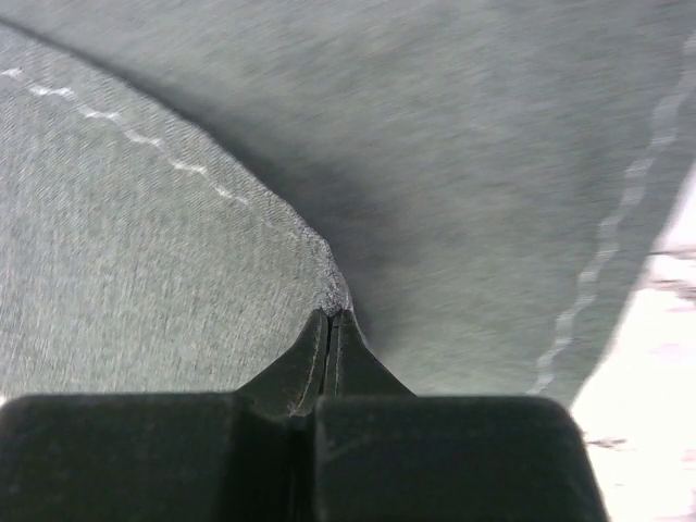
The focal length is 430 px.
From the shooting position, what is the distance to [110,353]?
8.47 inches

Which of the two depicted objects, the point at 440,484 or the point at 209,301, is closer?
the point at 440,484

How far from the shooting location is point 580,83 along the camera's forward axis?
0.500 feet

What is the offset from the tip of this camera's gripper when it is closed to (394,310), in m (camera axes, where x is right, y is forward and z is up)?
(0.026, 0.048, -0.002)

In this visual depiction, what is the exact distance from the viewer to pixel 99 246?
0.631 ft

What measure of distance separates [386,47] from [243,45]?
5.5 cm

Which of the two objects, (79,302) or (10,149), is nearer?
(10,149)

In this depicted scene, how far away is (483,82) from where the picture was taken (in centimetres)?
15.7

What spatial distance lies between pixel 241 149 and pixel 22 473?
6.35 inches

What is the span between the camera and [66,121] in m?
0.173

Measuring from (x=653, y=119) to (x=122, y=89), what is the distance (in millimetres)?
203

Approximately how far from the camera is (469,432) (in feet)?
0.105

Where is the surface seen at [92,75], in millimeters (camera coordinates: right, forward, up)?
(-104, 170, 76)

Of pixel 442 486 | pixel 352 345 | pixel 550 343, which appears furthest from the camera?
pixel 550 343

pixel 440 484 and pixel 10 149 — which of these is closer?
pixel 440 484

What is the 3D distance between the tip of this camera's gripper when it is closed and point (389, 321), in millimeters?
57

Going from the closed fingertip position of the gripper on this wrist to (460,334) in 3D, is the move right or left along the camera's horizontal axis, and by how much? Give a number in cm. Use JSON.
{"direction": "right", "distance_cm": 5.7}

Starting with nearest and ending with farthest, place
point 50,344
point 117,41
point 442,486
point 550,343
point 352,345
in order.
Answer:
point 442,486 < point 352,345 < point 117,41 < point 550,343 < point 50,344

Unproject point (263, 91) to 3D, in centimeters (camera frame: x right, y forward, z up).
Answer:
(-3.4, 16.8, 6.8)

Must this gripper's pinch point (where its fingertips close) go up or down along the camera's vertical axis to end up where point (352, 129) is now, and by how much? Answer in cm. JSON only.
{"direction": "up", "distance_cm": 7.2}

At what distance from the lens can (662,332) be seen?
0.612ft

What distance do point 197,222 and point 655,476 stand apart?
0.846 ft

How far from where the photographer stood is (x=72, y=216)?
0.618ft

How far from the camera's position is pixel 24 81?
17.4cm

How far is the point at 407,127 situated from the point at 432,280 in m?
0.066

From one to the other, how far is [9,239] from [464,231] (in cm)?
21.0

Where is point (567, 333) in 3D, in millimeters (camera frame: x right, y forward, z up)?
(97, 191, -31)
